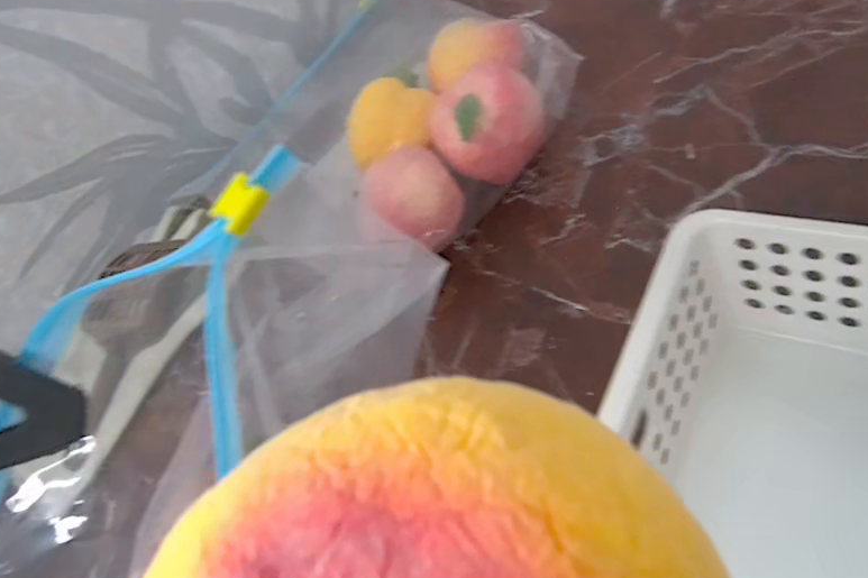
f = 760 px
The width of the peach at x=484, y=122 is 7 cm.
